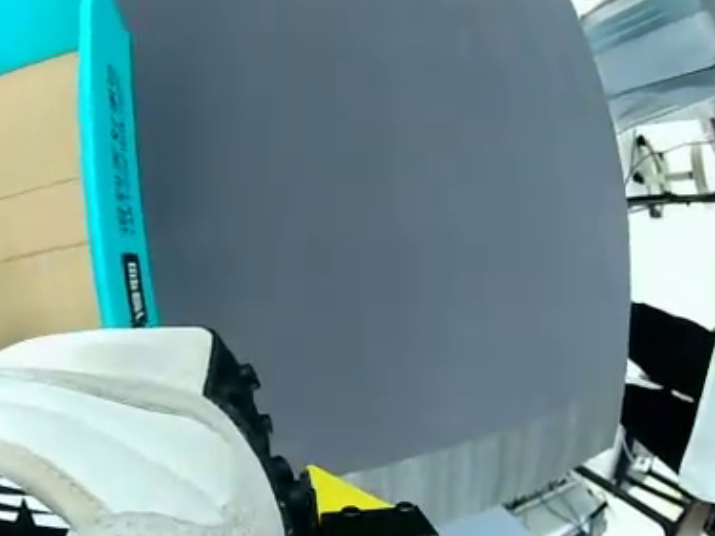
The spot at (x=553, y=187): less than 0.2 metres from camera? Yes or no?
no
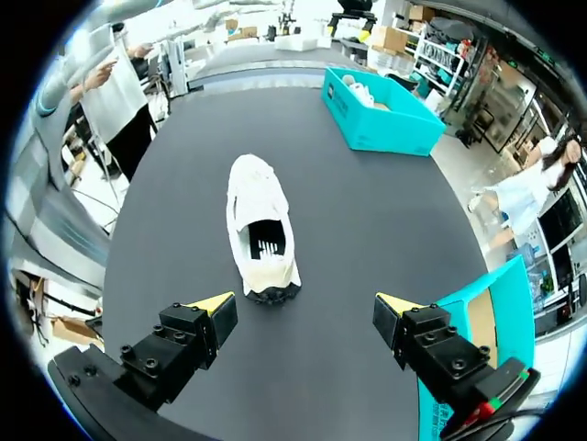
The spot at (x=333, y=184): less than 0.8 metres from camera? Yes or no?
yes
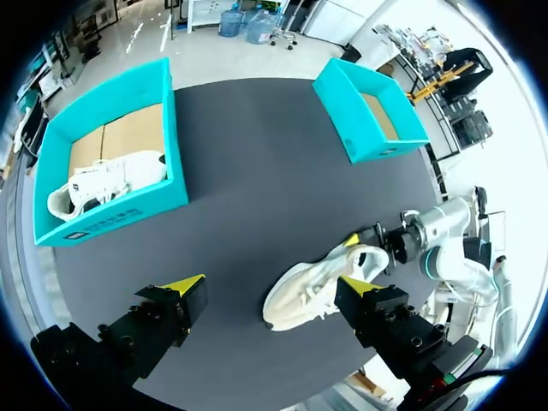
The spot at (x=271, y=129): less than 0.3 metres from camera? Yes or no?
no
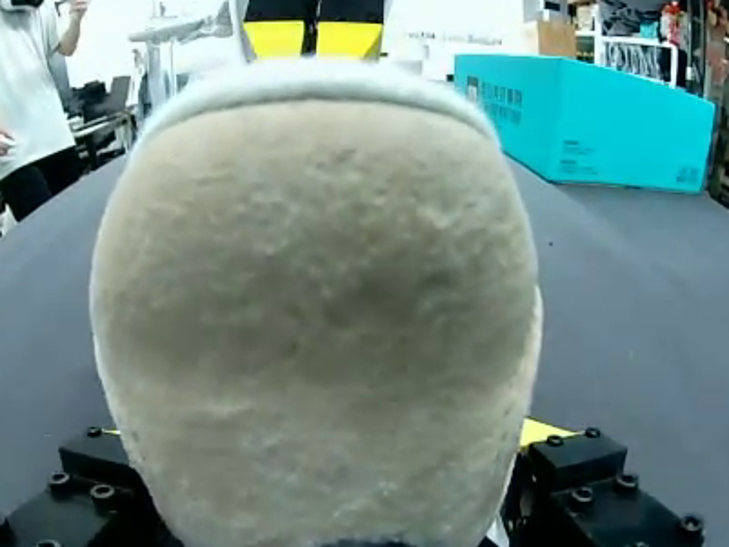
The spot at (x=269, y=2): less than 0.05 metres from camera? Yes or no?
no
